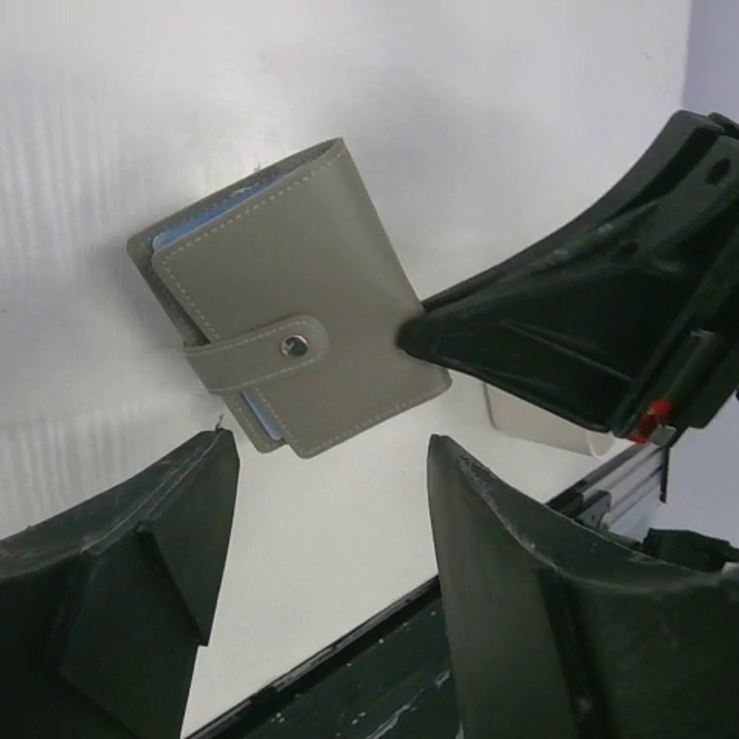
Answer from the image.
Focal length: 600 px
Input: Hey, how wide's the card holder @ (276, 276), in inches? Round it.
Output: 3 in
